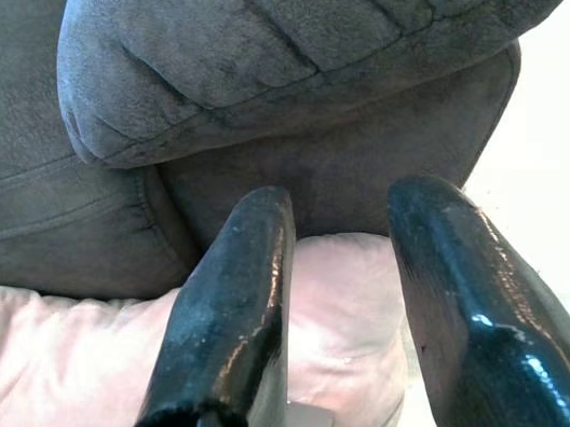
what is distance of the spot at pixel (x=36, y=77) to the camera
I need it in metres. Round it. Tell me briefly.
Seen from the camera, the spot at pixel (x=36, y=77) lies at a depth of 0.29 m.
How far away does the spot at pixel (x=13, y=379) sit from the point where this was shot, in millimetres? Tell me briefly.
The spot at pixel (x=13, y=379) lies at roughly 326 mm from the camera.
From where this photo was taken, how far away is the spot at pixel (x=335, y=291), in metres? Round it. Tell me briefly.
From the viewpoint of this photo, the spot at pixel (x=335, y=291) is 0.34 m away.
